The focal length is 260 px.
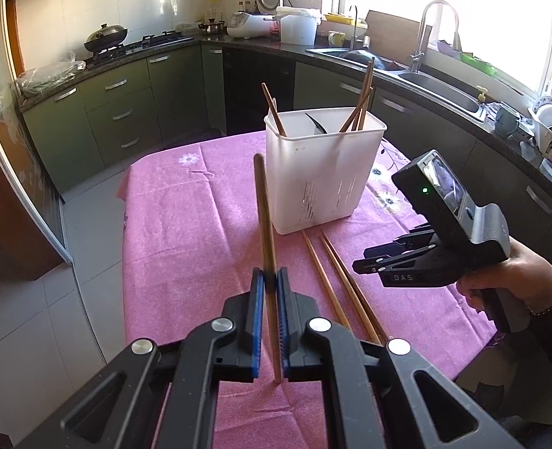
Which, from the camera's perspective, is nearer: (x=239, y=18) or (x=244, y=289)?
(x=244, y=289)

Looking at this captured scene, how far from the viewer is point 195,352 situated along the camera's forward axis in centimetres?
6.4

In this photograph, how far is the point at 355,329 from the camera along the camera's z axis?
10.67 inches

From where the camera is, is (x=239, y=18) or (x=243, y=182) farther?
(x=239, y=18)

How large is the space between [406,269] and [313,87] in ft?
3.291

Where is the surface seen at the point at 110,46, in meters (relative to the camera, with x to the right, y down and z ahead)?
(-1.099, -1.172, 1.111)

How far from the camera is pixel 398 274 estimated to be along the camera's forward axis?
210 mm

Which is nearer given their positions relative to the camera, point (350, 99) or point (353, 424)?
point (353, 424)

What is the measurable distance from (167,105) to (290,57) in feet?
3.301

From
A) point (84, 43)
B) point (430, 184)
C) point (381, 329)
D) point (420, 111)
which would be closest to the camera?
point (430, 184)

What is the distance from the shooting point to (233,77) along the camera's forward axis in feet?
4.365

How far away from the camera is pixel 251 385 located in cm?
22.7

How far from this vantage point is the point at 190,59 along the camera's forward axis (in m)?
1.401

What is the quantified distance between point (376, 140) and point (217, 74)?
1.534 metres

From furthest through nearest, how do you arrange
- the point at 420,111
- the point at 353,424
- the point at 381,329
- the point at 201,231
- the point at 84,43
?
the point at 84,43
the point at 420,111
the point at 201,231
the point at 381,329
the point at 353,424

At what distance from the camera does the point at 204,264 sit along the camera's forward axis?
12.72 inches

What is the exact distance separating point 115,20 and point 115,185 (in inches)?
52.28

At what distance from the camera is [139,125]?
1.475m

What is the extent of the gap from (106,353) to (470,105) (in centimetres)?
191.7

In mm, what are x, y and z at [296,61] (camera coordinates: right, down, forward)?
(95, -715, 958)

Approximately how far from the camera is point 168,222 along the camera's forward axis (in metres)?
0.368

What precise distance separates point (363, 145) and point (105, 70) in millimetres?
1576

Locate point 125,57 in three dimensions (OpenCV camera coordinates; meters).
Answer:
(-0.924, -1.018, 1.105)
